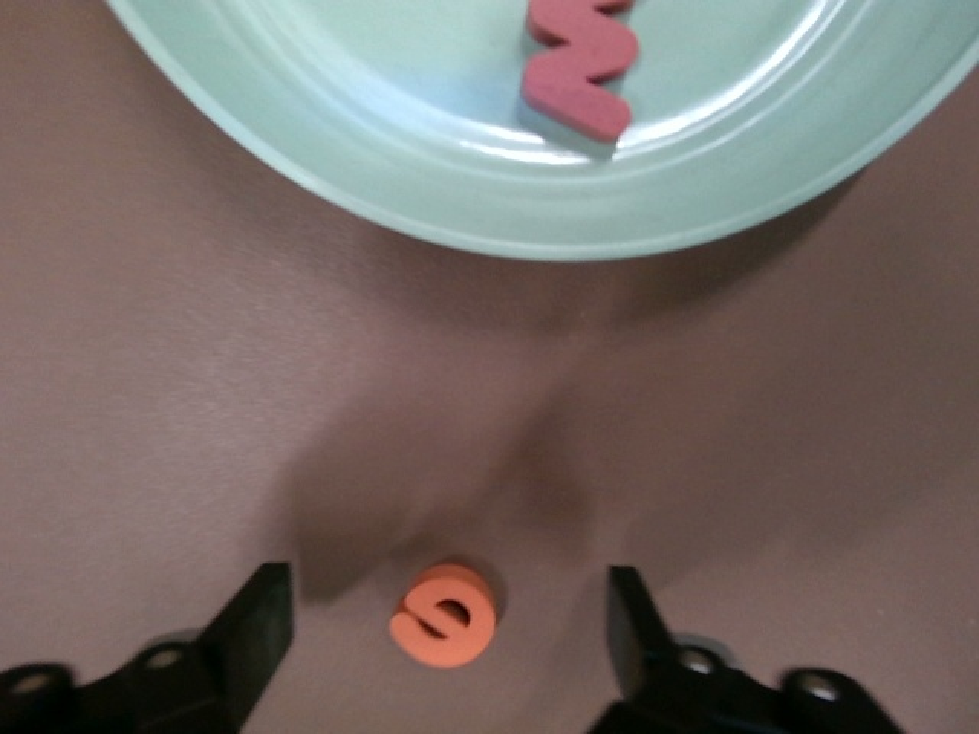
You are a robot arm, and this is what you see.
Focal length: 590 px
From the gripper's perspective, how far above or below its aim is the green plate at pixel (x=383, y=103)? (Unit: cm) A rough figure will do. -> Up by 12 centimetres.
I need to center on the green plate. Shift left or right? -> Left.
